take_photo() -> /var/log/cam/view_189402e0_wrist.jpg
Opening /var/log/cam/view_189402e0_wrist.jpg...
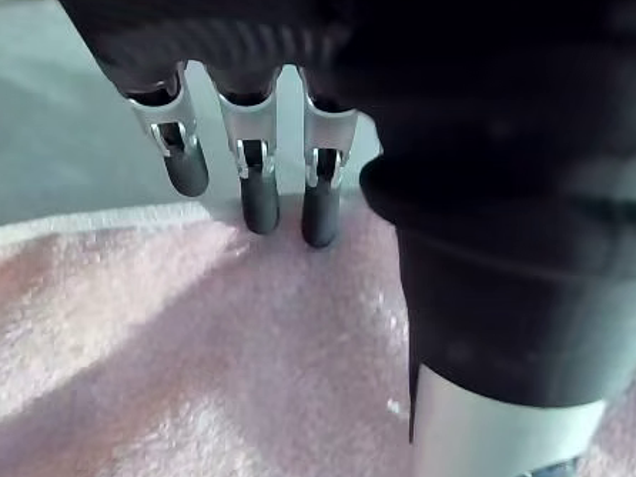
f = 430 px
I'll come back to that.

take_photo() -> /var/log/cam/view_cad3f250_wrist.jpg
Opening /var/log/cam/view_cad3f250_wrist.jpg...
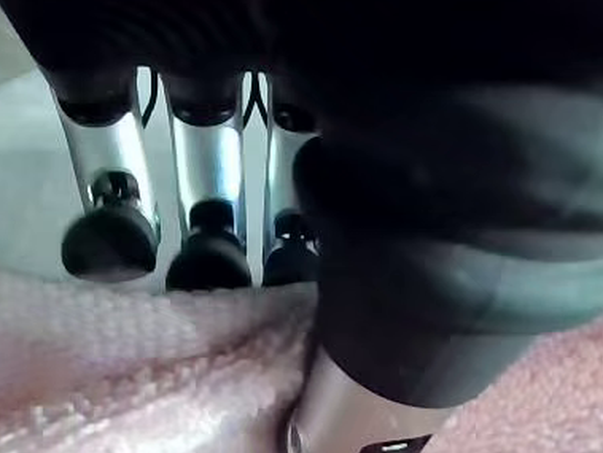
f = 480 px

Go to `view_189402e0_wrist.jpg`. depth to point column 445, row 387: 2.4in
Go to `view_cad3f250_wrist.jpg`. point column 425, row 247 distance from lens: 2.4in
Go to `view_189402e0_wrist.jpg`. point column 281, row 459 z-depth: 4.8in
